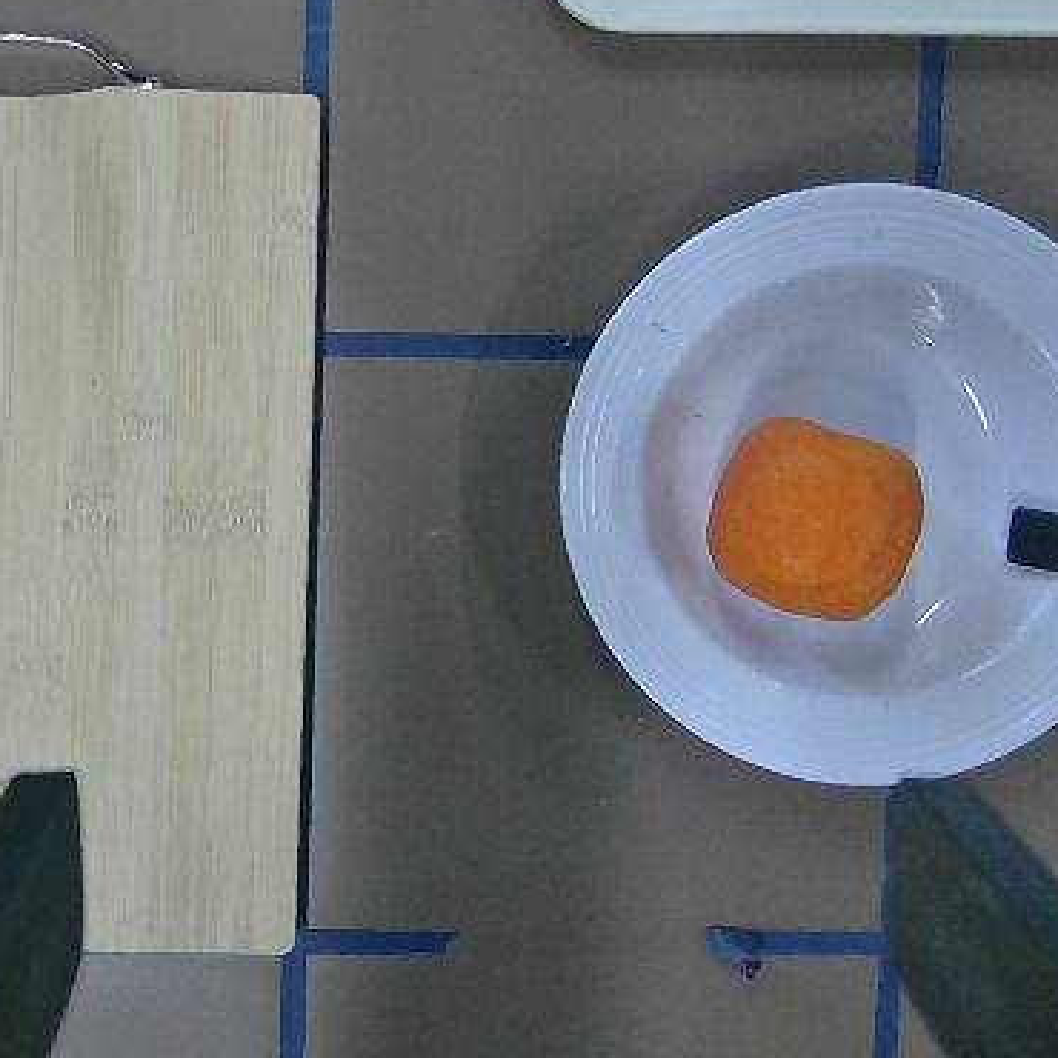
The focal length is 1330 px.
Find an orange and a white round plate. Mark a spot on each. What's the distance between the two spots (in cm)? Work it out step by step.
Orange: pixel (819, 507), depth ≈ 47.6 cm
White round plate: pixel (902, 315), depth ≈ 50.7 cm
Offset in the image plane ≈ 8.2 cm
Depth offset = 50.7 − 47.6 = 3.1 cm
Distance = √(offset in the image plane² + depth offset²) = √(8.2² + 3.1²) = 8.8 cm
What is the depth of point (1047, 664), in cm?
50.6
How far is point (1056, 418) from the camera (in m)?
0.508
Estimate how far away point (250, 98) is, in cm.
50.8
